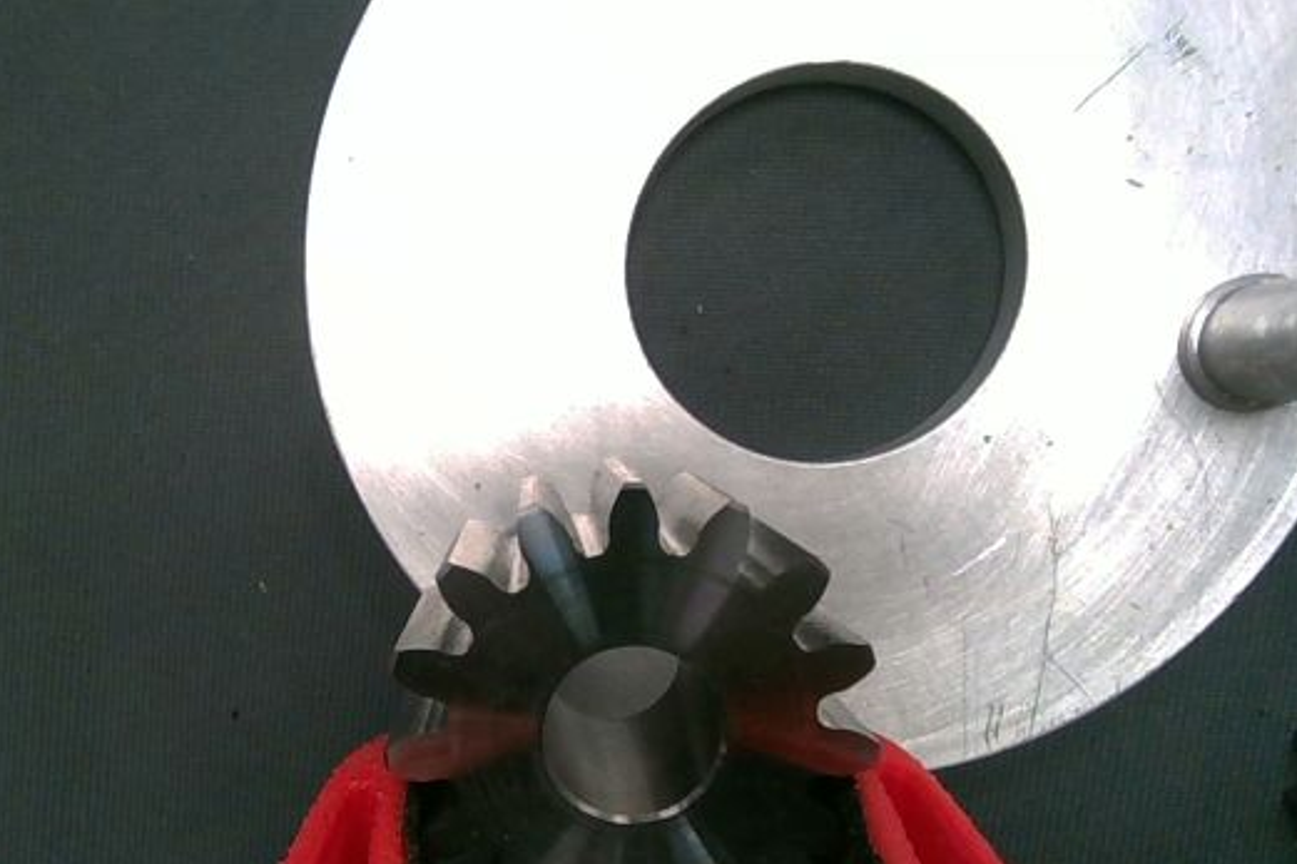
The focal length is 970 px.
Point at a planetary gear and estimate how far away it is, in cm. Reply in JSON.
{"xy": [631, 735], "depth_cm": 9.0}
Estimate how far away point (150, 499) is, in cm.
14.4
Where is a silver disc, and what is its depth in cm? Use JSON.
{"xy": [451, 290], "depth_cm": 13.2}
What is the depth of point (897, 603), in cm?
13.2
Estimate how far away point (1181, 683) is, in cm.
13.5
